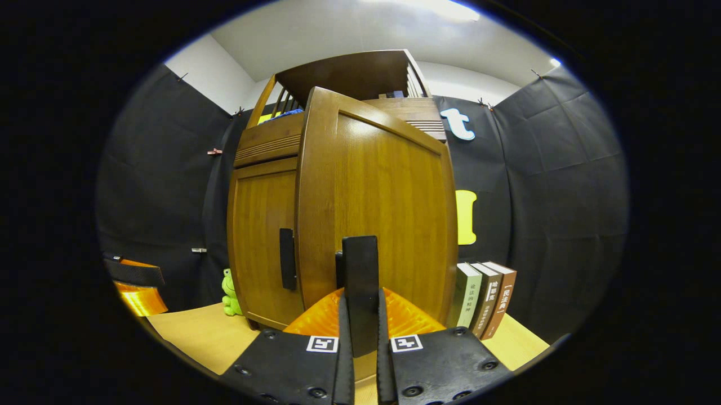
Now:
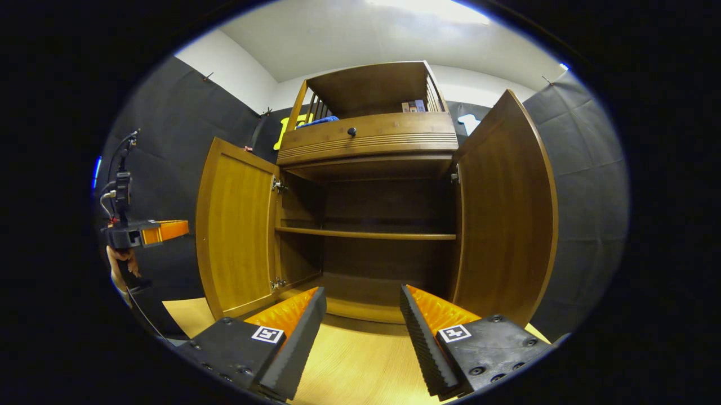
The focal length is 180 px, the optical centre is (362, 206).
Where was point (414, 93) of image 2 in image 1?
[393, 83]
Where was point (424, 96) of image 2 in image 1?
[405, 87]
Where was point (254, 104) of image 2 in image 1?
[227, 105]
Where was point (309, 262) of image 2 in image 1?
hidden
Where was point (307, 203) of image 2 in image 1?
hidden
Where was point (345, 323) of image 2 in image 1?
hidden
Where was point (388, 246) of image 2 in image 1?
hidden
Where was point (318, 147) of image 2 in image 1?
[276, 144]
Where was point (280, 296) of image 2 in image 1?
[250, 314]
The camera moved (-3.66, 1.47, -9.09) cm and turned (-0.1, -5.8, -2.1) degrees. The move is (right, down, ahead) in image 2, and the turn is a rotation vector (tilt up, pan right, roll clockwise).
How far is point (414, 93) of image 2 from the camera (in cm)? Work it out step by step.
In image 1: (393, 83)
Lens distortion: too large to triangulate
Depth by eye ~ 73.6 cm
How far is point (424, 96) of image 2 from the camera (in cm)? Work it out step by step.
In image 1: (405, 87)
Lens distortion: too large to triangulate
Depth by eye ~ 74.7 cm
